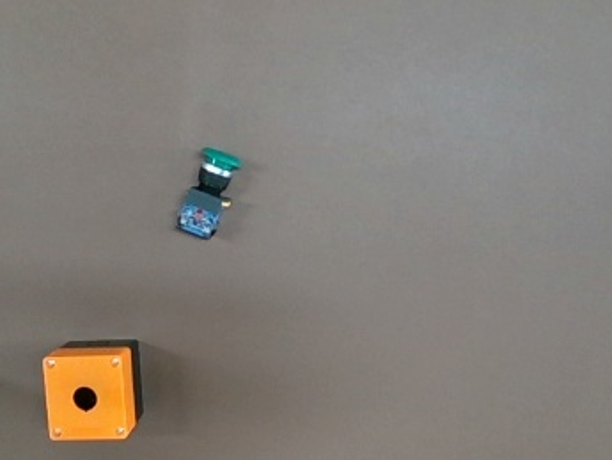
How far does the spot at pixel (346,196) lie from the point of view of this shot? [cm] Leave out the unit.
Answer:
64.8
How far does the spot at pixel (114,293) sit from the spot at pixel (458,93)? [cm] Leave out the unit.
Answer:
37.5
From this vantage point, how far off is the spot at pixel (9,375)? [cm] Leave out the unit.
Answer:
66.4
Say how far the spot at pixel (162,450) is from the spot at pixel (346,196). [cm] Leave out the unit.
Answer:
31.0
